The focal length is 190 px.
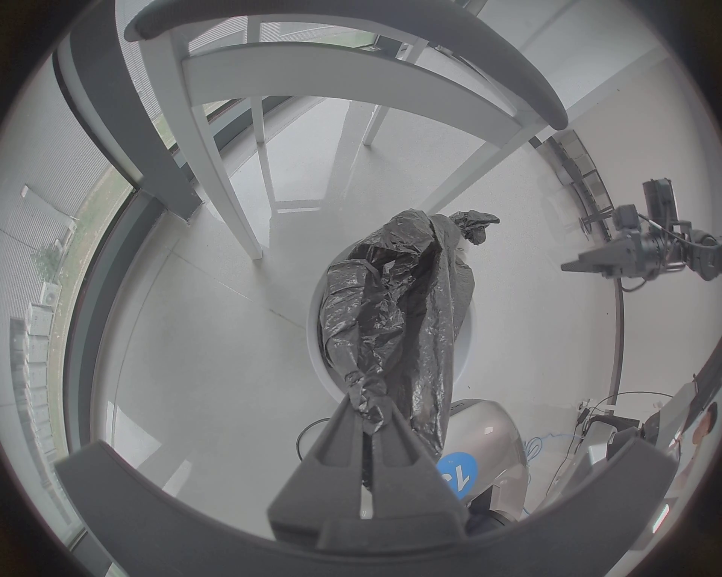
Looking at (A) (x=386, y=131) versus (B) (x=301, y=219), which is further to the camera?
(A) (x=386, y=131)

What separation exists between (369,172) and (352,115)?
287mm

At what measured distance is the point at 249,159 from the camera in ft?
1.418

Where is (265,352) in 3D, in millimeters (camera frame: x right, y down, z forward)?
(-207, 137, 382)

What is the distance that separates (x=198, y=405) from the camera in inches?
12.40

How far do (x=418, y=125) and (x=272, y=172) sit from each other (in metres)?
0.646

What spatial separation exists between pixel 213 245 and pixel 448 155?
0.880 metres

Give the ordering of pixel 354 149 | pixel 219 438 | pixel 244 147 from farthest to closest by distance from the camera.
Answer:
pixel 354 149 → pixel 244 147 → pixel 219 438

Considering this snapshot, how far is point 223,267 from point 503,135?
544mm

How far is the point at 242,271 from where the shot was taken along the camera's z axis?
39.5 cm

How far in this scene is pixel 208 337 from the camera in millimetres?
351

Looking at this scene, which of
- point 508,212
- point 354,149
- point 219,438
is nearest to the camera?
point 219,438

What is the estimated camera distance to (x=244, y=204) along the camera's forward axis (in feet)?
1.367

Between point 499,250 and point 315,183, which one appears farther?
point 499,250

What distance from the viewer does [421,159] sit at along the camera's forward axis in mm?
616

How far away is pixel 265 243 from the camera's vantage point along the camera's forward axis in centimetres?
42.0

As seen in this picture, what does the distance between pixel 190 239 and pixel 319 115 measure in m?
0.565

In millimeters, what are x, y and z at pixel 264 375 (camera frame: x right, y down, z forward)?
(-211, 189, 373)

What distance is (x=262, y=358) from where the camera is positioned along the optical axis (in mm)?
378

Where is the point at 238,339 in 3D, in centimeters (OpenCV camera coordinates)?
(-26.7, 10.9, 37.0)

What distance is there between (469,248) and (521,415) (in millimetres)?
711

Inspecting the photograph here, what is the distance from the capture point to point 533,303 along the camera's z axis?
64.9cm

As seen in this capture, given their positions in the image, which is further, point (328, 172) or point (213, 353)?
point (328, 172)
